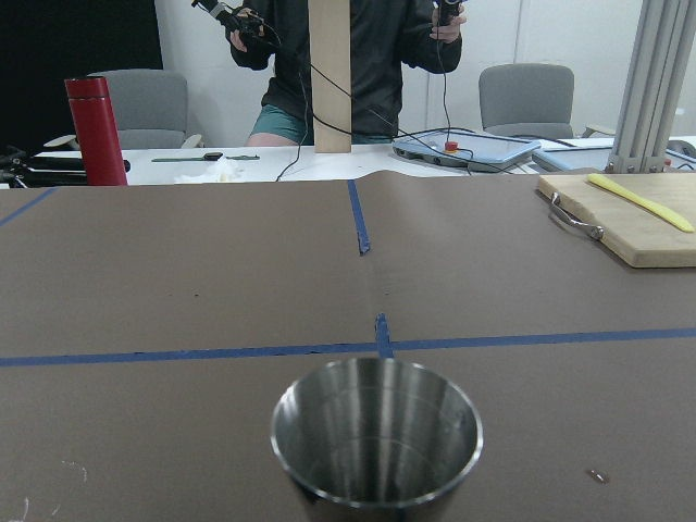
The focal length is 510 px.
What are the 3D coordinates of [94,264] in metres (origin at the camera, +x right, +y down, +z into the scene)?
(-0.238, 0.001, 0.472)

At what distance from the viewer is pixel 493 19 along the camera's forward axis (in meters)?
2.393

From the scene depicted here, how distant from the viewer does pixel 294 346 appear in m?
0.347

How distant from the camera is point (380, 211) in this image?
591 mm

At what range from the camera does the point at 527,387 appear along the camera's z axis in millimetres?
305

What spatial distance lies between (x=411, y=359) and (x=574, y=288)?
0.172 metres

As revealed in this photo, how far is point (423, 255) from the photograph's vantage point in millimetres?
480

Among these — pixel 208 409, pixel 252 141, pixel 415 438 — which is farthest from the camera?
pixel 252 141

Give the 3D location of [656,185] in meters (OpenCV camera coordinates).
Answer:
(0.369, -0.094, 0.605)

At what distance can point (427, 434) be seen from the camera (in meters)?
0.129

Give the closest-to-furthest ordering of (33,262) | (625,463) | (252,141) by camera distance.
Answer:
(625,463) < (33,262) < (252,141)

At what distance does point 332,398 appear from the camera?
13.4cm

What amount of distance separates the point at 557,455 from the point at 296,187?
50.2cm

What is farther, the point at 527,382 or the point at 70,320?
the point at 70,320

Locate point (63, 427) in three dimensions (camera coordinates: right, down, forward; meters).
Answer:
(-0.158, 0.091, 0.280)

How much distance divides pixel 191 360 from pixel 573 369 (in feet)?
0.809

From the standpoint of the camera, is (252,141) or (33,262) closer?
(33,262)

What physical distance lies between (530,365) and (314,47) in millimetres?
1059

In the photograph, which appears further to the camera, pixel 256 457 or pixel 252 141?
pixel 252 141

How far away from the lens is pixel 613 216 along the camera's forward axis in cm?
50.9

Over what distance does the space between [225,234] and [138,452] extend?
30.0cm

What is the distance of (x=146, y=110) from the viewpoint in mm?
2166

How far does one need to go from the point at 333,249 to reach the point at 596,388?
267 mm
